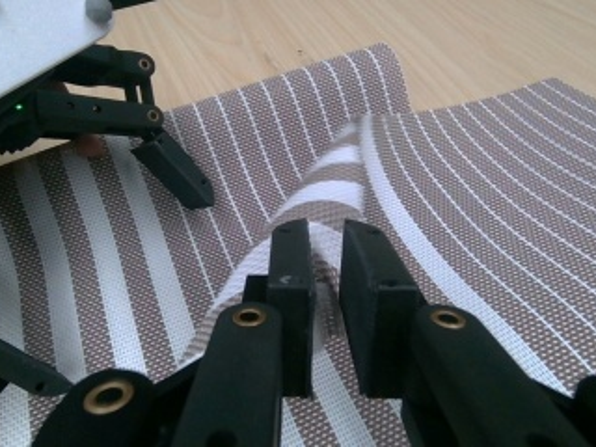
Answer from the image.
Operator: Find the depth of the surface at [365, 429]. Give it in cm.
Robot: The camera is 15.1 centimetres from the surface at [365, 429].
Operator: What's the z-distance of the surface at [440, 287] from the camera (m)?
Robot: About 0.184 metres from the camera.
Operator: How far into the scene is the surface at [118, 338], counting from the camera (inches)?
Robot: Depth: 6.7 inches.
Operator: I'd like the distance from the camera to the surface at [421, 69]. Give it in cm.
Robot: Its depth is about 27.2 centimetres.
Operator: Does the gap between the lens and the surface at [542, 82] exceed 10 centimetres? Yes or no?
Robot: Yes.
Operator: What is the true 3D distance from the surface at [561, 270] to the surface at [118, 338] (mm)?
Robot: It comes to 201 millimetres.
